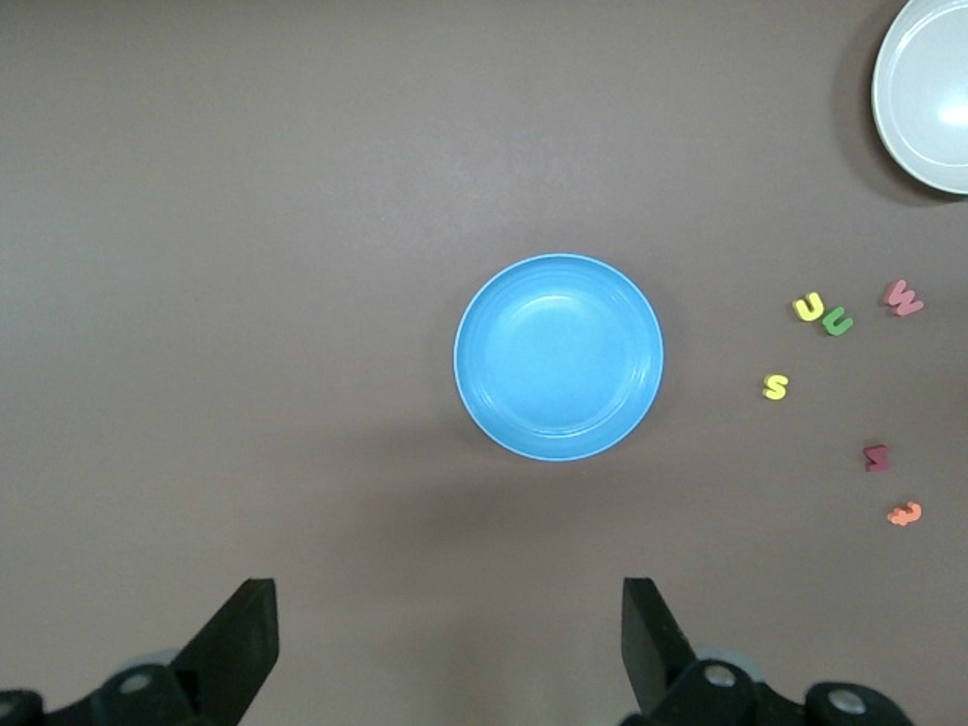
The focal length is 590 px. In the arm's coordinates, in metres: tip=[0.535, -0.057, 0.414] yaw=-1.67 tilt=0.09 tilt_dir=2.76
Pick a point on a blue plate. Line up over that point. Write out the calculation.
Blue plate: pixel (560, 336)
Where the gripper would land: (488, 360)
Error right in the image ≈ 0.069 m
Error up in the image ≈ 0.022 m
Image right, in the arm's axes = (cos(yaw), sin(yaw)) = (cos(-1.67), sin(-1.67)) = (-0.099, -0.995)
Image up, in the arm's axes = (-sin(yaw), cos(yaw)) = (0.995, -0.099)
Move = error right × image right + error up × image up = 0.069 × (-0.099, -0.995) + 0.022 × (0.995, -0.099) = (0.015, -0.071) m
New position = tip + move = (0.535, -0.057) + (0.015, -0.071) = (0.550, -0.128) m
Distance to move = √(0.015² + (-0.071)²) = 0.073 m
Lined up before the move (within 0.02 m)? 0.073 ≥ 0.02, so no
